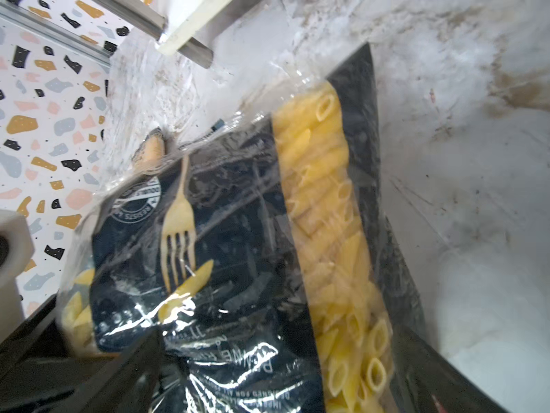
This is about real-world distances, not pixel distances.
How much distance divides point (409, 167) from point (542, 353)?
0.352 ft

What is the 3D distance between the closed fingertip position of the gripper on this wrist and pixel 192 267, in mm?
45

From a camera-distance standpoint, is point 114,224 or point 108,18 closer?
point 114,224

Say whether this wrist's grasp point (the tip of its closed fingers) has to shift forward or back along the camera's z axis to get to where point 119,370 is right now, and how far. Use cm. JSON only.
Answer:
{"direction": "back", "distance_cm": 2.3}

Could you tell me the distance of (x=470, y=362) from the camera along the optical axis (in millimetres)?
127

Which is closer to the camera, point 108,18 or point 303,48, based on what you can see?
point 303,48

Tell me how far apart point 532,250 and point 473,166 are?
0.048 m

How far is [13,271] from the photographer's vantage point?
0.401 feet

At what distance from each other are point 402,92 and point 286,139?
4.20 inches

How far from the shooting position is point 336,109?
4.38 inches

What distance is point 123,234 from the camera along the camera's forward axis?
120 mm

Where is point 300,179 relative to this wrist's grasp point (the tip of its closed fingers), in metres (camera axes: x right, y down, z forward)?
(0.011, -0.061, 0.011)

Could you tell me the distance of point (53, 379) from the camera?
0.114 meters

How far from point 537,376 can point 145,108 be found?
59.6 centimetres

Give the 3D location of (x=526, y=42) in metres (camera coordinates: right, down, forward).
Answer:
(0.135, -0.082, 0.122)

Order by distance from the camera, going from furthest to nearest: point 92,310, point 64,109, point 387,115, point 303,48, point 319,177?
point 64,109, point 303,48, point 387,115, point 92,310, point 319,177

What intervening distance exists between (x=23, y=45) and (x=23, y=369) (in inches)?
33.51

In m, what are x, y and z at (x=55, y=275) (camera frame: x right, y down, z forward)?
(-0.602, 0.177, 0.645)

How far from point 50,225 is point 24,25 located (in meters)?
0.482

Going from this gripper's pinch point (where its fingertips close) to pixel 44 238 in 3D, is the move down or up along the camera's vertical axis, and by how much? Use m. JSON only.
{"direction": "down", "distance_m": 0.030}

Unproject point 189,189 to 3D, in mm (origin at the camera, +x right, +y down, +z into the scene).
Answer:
(-42, -8, 115)

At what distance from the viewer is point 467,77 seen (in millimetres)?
137

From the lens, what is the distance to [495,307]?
0.401 feet

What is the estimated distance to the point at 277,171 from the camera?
4.28 inches

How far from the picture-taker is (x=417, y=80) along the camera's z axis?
0.155m

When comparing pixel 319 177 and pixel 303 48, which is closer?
pixel 319 177

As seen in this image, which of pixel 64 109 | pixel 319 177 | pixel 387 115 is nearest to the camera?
pixel 319 177
